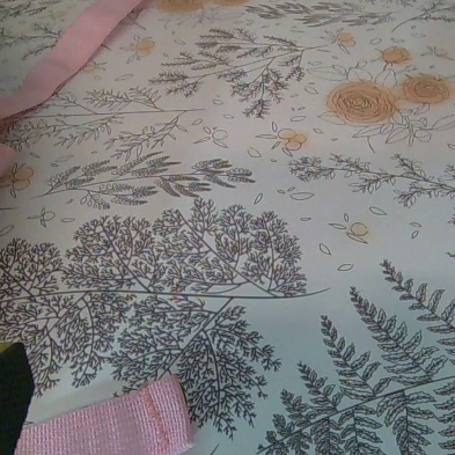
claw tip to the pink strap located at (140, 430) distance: 86mm
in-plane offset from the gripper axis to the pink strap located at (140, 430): 38mm to the left and 68mm down
